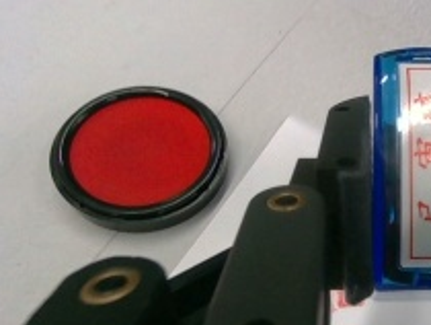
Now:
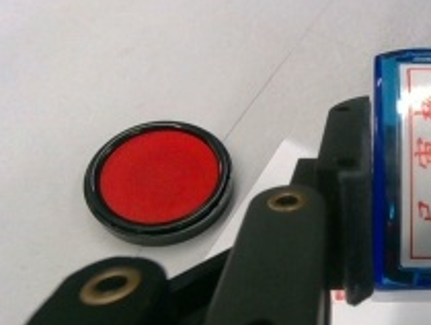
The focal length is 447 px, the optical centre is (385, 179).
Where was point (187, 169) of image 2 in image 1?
[174, 145]
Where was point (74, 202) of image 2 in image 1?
[38, 176]
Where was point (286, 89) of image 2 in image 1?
[293, 59]
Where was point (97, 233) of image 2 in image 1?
[64, 214]
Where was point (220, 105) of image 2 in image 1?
[217, 73]
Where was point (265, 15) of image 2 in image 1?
out of view
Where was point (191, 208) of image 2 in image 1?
[177, 191]
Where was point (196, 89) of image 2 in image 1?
[190, 52]
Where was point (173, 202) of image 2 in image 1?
[155, 183]
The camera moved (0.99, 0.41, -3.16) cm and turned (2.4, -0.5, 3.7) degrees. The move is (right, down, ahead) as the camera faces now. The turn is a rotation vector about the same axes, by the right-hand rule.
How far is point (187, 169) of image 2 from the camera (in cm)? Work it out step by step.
Same point in image 1: (174, 145)
Lens distortion: small
With the camera's turn undone = (174, 145) rotated by (-2.4, 0.5, -3.7) degrees = (178, 177)
Parallax in x = 178 - 187 = -9 px, too small to triangulate
Estimated depth ≈ 22.9 cm
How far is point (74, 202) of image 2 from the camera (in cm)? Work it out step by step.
Same point in image 1: (38, 176)
Lens distortion: too large to triangulate
Estimated depth ≈ 22.0 cm
